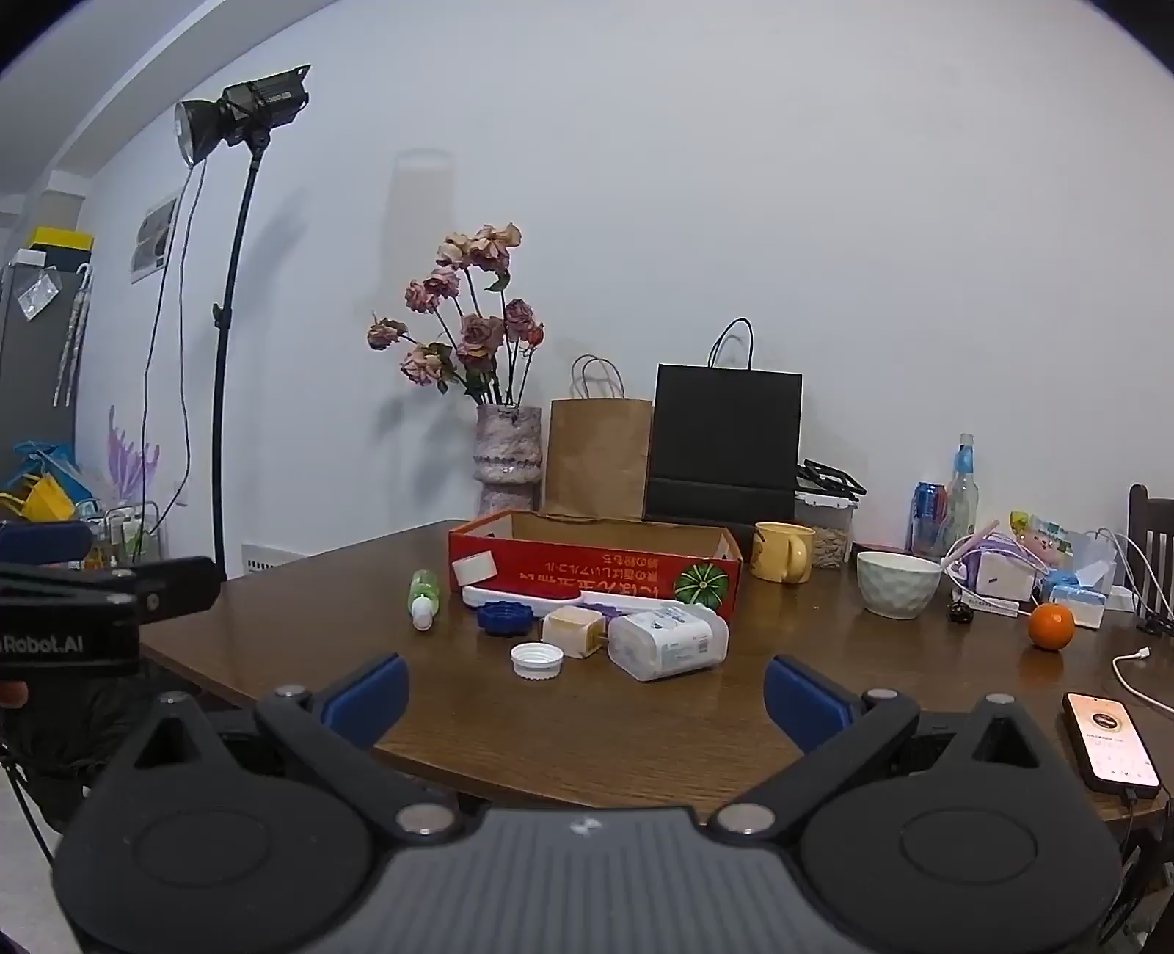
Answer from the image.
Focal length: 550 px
> In this picture, how far from the camera is the green bottle at pixel (x=425, y=588)?
548 mm.
> Tell me which of the red cardboard box at pixel (x=544, y=555) and the yellow mug at pixel (x=780, y=558) sits nearer to the lens.
The red cardboard box.
